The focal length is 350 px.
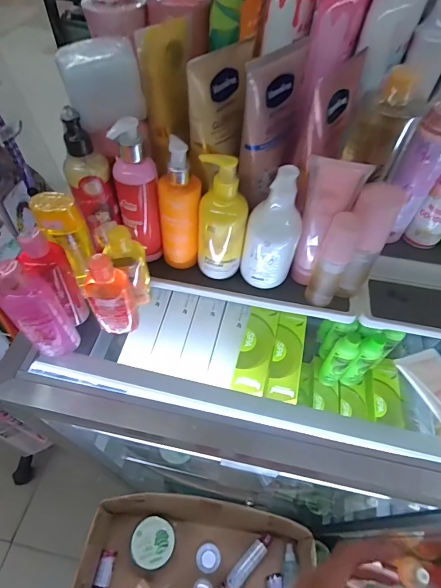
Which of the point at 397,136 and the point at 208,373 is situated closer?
the point at 397,136

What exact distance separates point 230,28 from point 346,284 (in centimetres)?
30.5

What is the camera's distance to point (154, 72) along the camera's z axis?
14.09 inches

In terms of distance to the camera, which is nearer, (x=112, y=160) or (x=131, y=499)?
(x=112, y=160)

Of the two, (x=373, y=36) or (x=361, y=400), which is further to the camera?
(x=361, y=400)

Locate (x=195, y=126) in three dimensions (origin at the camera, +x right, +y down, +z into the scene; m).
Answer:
(-0.027, -0.179, 0.373)

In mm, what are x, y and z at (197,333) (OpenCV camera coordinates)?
(-38, 66, 582)

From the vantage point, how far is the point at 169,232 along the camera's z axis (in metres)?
0.439

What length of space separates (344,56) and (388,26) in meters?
0.043

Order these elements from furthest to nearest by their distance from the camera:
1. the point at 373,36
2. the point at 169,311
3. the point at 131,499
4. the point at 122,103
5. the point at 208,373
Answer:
the point at 131,499, the point at 169,311, the point at 208,373, the point at 122,103, the point at 373,36

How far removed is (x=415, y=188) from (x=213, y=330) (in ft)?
1.147

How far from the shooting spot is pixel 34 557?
1231 mm

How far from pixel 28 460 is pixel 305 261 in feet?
4.517

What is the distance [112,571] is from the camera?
786 mm

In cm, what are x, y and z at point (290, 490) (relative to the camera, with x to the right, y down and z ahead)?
(17.7, 49.3, 87.9)

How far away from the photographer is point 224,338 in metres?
0.577

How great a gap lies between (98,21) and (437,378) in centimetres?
54.6

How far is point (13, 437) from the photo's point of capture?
94.1 cm

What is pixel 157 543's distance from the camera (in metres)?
0.786

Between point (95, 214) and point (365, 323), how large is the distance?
358 mm

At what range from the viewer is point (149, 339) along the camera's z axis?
57.0 cm

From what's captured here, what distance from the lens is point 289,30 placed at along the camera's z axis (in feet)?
1.184

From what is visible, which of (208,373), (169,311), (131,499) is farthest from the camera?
(131,499)
